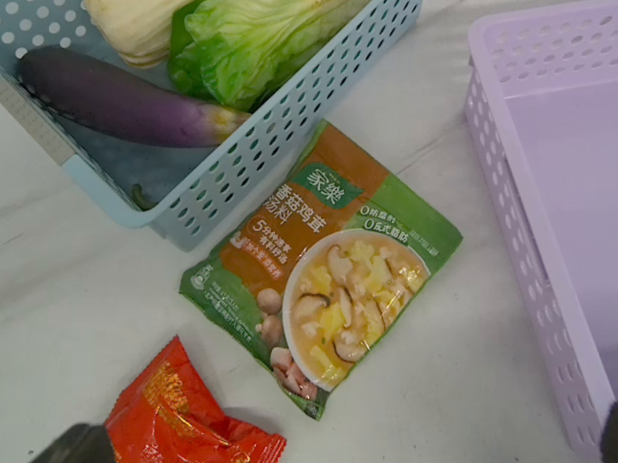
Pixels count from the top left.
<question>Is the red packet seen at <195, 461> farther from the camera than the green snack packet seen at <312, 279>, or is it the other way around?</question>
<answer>The green snack packet</answer>
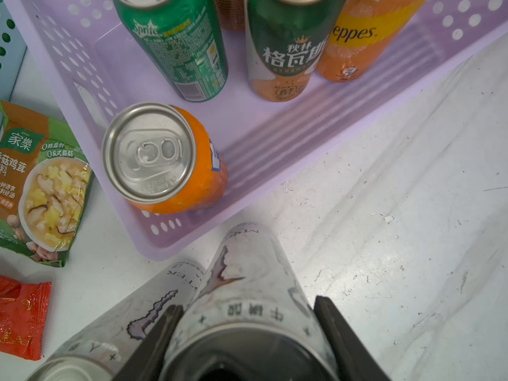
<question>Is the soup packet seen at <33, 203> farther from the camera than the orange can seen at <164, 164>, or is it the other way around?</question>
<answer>The soup packet</answer>
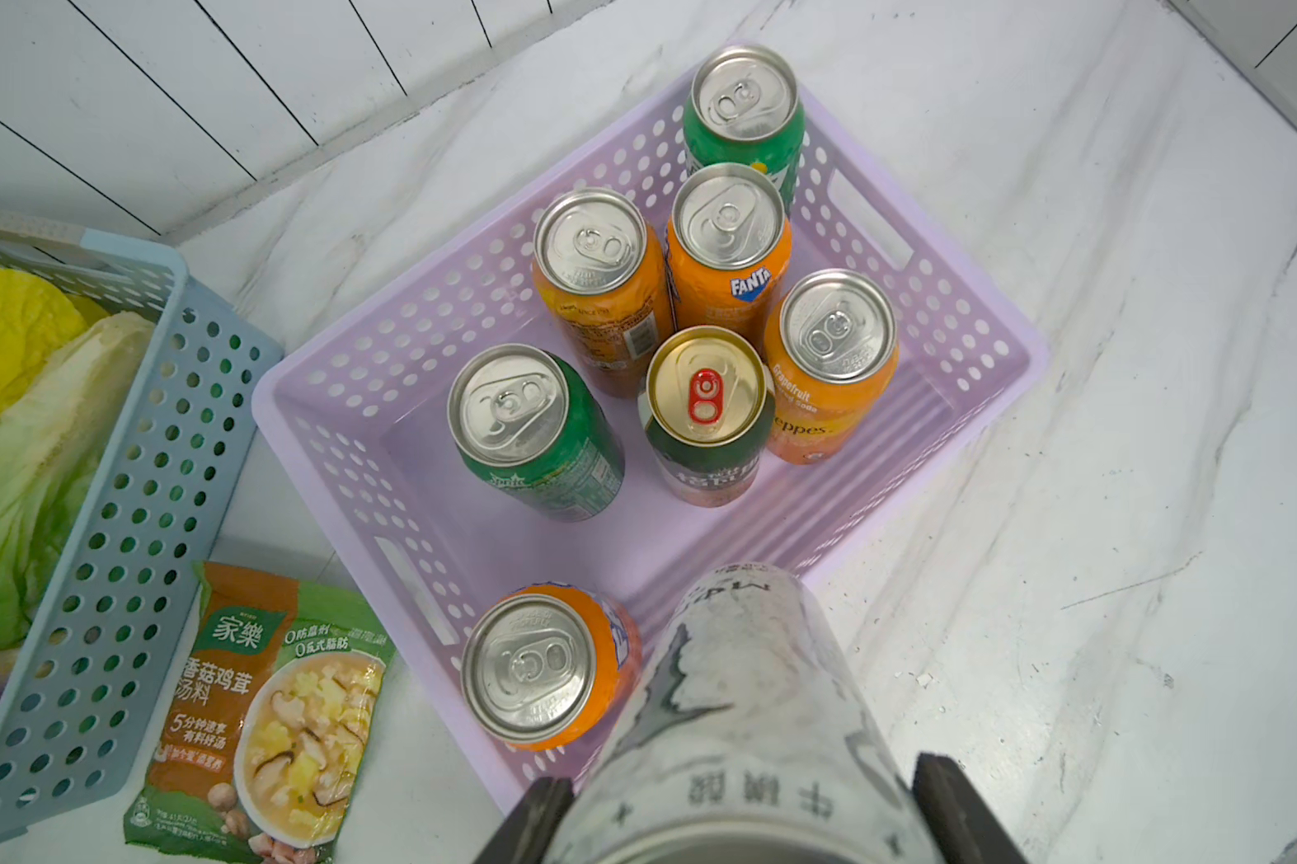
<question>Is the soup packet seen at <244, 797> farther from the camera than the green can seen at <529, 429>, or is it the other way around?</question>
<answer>The soup packet</answer>
